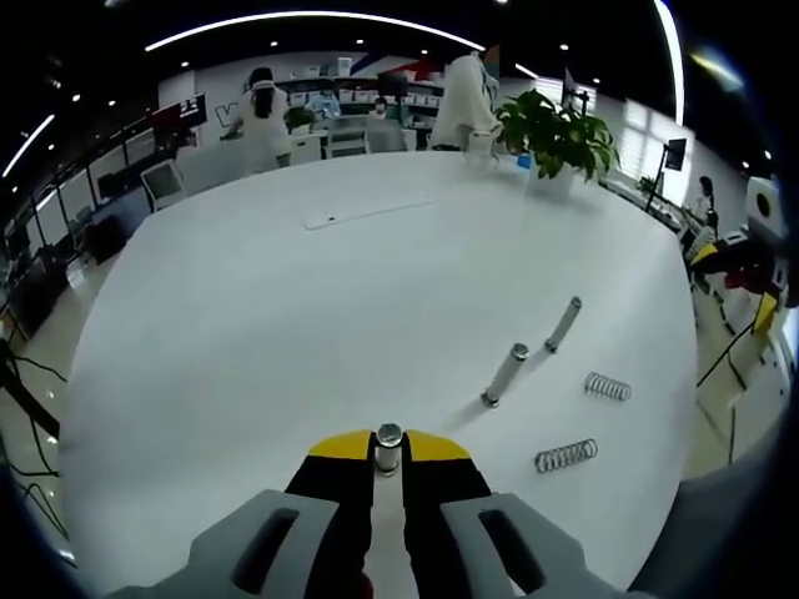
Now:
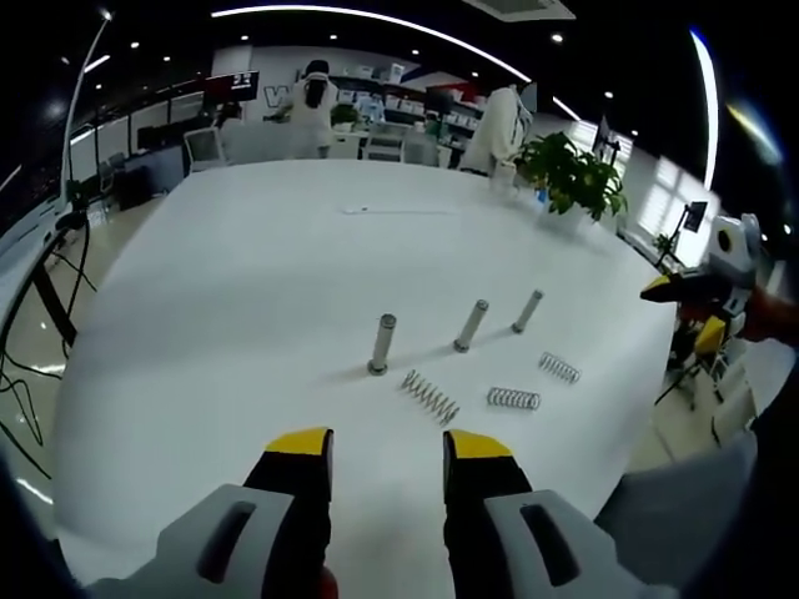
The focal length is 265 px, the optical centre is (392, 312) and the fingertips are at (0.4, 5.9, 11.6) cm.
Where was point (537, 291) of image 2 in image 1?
[574, 299]
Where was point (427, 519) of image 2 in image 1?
out of view
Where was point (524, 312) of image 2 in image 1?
[559, 326]
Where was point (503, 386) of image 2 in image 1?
[552, 447]
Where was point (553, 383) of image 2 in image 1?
[603, 409]
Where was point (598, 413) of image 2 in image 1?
[652, 428]
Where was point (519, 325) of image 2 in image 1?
[554, 342]
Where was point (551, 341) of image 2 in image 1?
[592, 352]
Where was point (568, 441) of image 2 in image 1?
[627, 478]
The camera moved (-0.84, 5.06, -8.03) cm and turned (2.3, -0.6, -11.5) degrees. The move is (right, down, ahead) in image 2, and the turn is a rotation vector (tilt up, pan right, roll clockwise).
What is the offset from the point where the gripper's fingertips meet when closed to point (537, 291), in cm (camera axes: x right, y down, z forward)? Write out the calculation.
Match in image 1: (574, 299)
Lens distortion: too large to triangulate
Depth ≈ 26.2 cm
Right of the camera ≈ 16.1 cm
Down from the camera ≈ -2.3 cm
From the fingertips = (right, down, depth) − fingertips = (16.1, -2.3, 26.2) − (0.4, 5.9, 11.6) = (15.7, -8.2, 14.6) cm
Would the fingertips close on that exact spot? no
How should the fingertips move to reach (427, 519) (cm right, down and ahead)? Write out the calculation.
Match in image 1: out of view, so can't triangulate
Depth ≈ 13.4 cm
Right of the camera ≈ 2.3 cm
Down from the camera ≈ 13.7 cm
From the fingertips = (right, down, depth) − fingertips = (2.3, 13.7, 13.4) − (0.4, 5.9, 11.6) = (1.9, 7.8, 1.8) cm
Would the fingertips close on that exact spot? no
